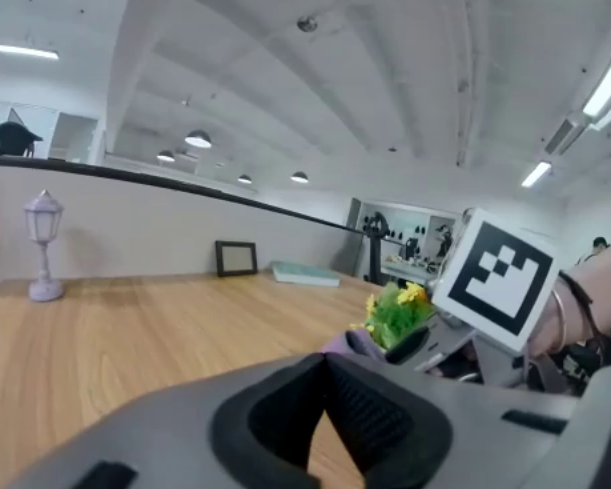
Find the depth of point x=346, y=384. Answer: It's about 0.08 metres away.
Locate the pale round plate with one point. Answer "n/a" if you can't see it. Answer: n/a
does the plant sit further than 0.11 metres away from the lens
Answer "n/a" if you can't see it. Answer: Yes.
